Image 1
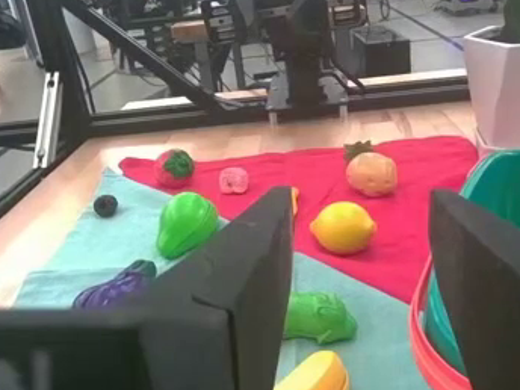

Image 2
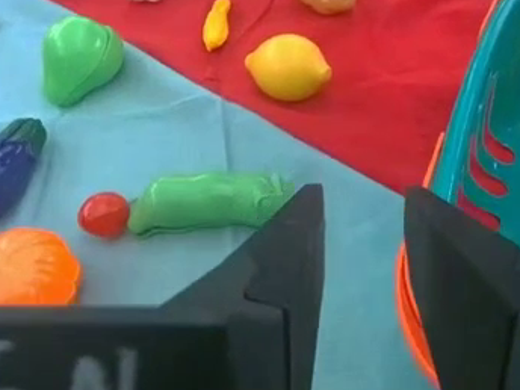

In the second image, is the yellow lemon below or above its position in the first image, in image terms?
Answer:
above
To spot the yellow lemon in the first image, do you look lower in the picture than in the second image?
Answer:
yes
